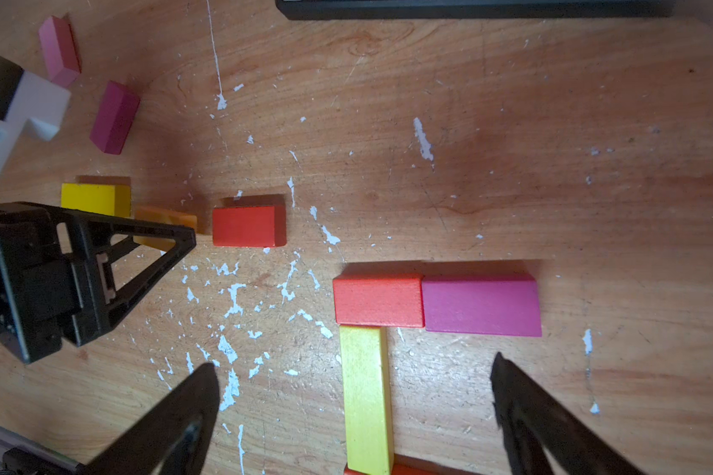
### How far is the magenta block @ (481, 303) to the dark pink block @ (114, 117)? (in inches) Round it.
14

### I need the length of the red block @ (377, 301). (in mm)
58

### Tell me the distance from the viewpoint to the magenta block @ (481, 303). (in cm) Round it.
16

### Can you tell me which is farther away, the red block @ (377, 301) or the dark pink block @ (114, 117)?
dark pink block

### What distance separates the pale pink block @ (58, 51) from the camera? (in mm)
307

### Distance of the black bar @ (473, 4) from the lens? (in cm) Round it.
16

